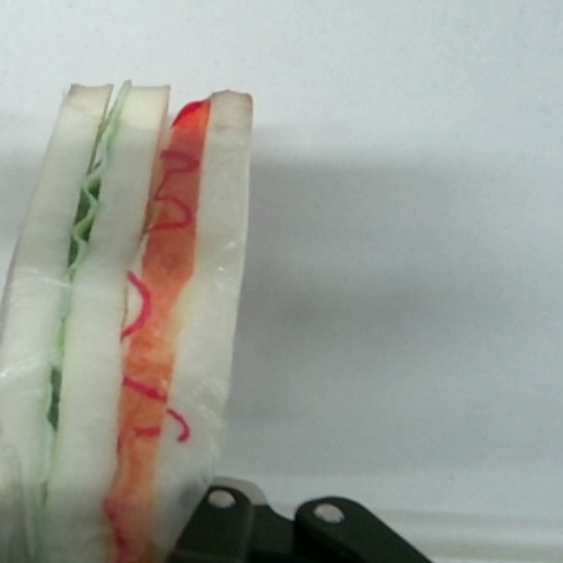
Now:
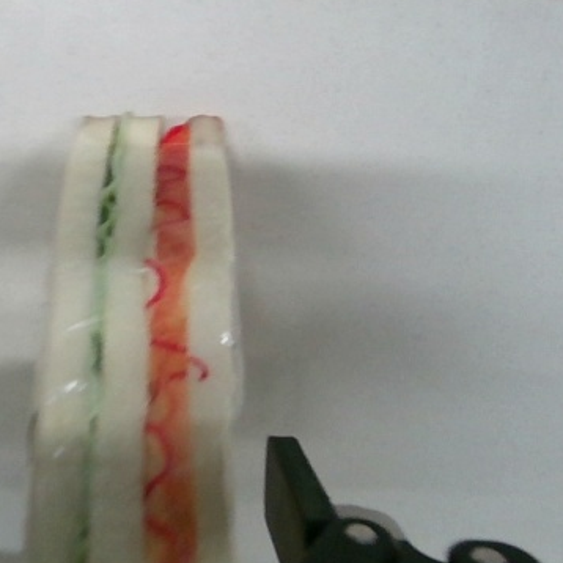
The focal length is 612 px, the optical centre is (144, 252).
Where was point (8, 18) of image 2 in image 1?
out of view
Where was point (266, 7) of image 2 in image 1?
out of view
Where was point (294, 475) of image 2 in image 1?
on the gripper
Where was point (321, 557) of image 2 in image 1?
on the gripper
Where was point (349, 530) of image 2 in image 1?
on the gripper
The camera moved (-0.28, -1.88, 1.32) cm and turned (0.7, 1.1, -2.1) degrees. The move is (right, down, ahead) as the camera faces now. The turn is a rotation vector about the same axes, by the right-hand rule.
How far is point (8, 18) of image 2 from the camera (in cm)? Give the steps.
Match in image 1: out of view, so can't triangulate
Estimated depth ≈ 19.6 cm
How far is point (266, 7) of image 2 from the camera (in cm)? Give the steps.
Match in image 1: out of view, so can't triangulate
Estimated depth ≈ 19.7 cm
